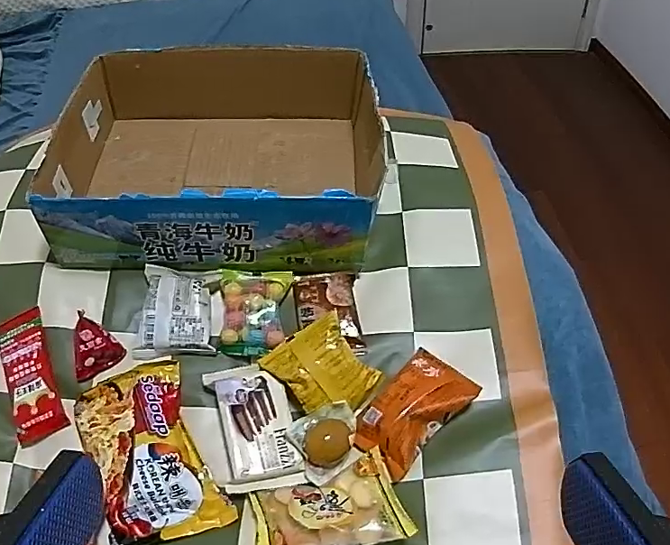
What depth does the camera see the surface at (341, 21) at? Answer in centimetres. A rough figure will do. Around 149 cm.
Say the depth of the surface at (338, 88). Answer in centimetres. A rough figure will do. Around 66 cm.
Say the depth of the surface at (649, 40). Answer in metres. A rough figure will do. Around 1.85 m.
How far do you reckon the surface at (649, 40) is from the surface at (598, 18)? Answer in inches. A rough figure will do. Around 14 in.
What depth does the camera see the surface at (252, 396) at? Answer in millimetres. Around 477 mm.
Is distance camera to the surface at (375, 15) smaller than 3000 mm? Yep.
